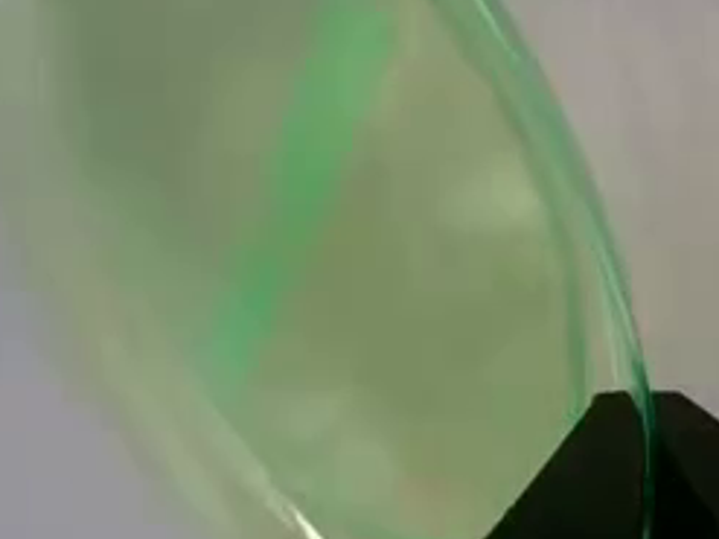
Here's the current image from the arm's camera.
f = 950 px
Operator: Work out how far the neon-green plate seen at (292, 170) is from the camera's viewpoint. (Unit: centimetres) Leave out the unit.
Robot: 26.1
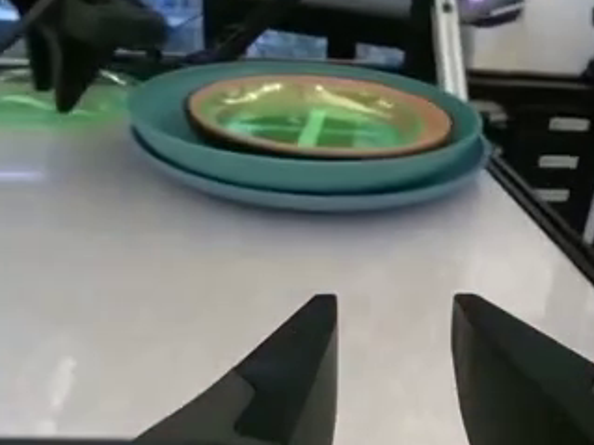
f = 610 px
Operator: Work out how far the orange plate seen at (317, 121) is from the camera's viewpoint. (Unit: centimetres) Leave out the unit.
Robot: 47.5
